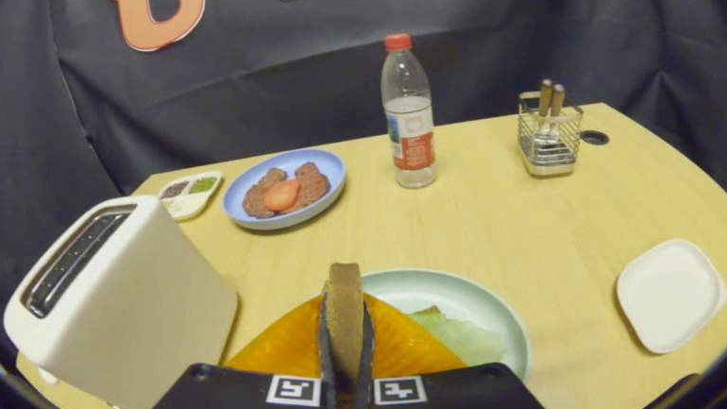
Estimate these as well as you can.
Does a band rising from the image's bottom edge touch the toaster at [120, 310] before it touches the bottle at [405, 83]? yes
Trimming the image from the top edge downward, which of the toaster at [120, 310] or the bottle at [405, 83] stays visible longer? the toaster
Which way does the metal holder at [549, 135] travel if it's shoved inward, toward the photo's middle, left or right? left
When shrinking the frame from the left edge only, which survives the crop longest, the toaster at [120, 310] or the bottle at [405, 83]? the bottle
